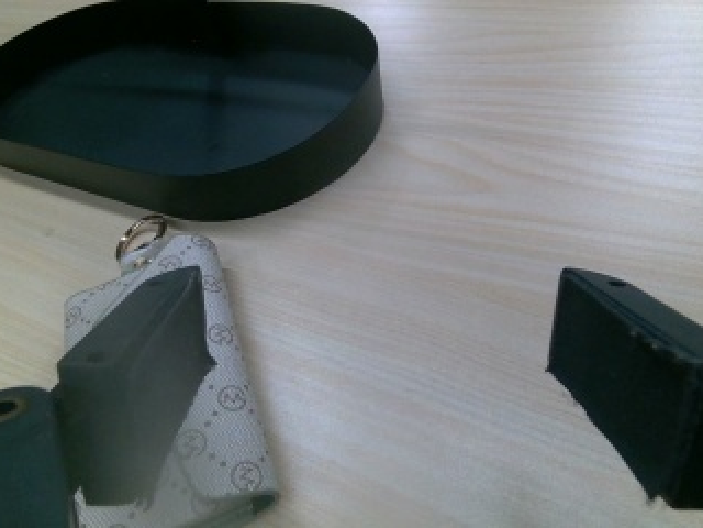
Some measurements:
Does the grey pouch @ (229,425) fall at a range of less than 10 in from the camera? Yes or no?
yes
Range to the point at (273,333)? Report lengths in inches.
7.2 in
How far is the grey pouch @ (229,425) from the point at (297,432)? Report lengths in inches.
1.1 in
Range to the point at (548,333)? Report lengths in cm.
16.5 cm
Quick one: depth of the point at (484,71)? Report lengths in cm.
26.6 cm
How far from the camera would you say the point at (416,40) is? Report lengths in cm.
29.8 cm
